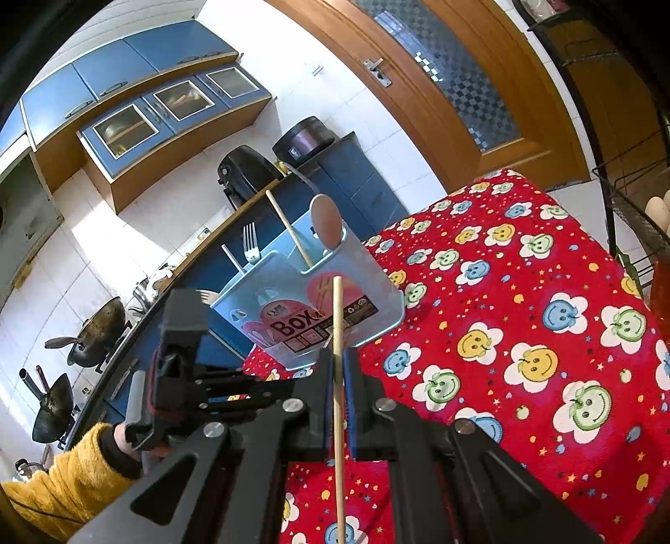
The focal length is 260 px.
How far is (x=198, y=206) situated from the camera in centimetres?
118.9

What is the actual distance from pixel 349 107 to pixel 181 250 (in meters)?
1.184

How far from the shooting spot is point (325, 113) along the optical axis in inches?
49.15

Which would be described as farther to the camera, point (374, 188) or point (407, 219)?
point (374, 188)

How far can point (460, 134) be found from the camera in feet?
3.273

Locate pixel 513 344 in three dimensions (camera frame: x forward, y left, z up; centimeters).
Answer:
(15.1, -12.9, -3.9)

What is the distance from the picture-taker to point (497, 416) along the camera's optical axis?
0.404 ft

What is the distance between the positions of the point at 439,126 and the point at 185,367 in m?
1.388

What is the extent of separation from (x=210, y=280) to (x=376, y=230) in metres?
0.857

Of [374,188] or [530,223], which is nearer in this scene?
[530,223]

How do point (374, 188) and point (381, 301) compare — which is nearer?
point (381, 301)

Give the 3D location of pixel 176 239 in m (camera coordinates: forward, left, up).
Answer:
(1.091, 0.800, 0.260)

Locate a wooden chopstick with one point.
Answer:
[337,377]

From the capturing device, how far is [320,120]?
1.298 m

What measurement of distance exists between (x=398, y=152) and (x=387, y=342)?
1347 millimetres

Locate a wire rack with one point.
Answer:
(628, 218)

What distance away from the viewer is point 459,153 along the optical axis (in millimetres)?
1076

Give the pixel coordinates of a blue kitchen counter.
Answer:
(260,234)

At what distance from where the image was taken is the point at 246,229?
31.8cm

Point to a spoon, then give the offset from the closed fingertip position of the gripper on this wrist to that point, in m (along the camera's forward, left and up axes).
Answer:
(327, 228), offset (0.073, 0.008, 0.086)

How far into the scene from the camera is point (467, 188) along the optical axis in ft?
1.219
